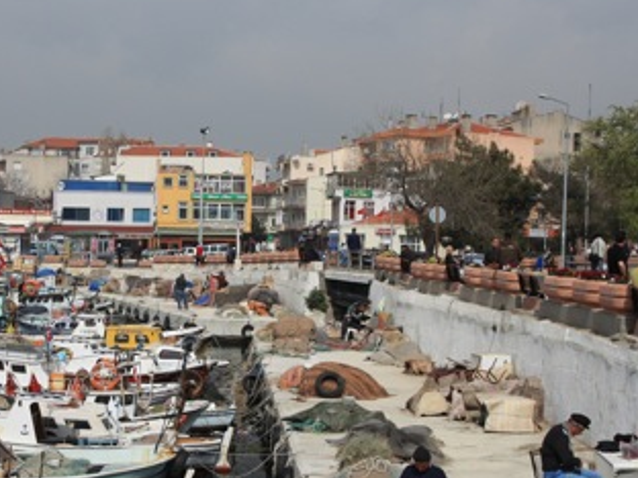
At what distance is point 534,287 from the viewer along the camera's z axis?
27.5 meters

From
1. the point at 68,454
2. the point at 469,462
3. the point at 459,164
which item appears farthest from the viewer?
the point at 459,164

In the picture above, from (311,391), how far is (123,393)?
4557 millimetres

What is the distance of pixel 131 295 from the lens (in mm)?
70287

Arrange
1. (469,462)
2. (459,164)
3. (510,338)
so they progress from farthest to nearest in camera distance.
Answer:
(459,164)
(510,338)
(469,462)

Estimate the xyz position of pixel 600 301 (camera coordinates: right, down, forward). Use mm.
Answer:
(4733, 1058, 21918)

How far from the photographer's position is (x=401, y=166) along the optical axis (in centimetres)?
6370

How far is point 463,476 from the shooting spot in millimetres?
18196

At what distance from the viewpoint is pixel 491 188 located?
62.2m

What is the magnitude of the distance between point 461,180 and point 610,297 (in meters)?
40.4

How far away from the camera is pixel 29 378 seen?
34.3 meters

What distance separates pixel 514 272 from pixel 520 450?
9.03m

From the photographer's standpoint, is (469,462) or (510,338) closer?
(469,462)

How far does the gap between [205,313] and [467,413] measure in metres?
33.2

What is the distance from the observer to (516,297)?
2823cm

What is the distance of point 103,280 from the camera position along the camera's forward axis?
7691cm

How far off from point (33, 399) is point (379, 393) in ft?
24.2

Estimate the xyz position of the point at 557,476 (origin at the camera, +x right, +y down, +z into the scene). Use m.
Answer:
(2.69, 2.70, 14.63)

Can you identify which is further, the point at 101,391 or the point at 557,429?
the point at 101,391

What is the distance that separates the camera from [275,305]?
5701 cm

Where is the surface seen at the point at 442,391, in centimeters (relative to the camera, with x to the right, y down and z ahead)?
(250, 309, 2614)

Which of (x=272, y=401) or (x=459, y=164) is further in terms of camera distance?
(x=459, y=164)

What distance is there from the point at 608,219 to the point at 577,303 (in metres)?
44.7
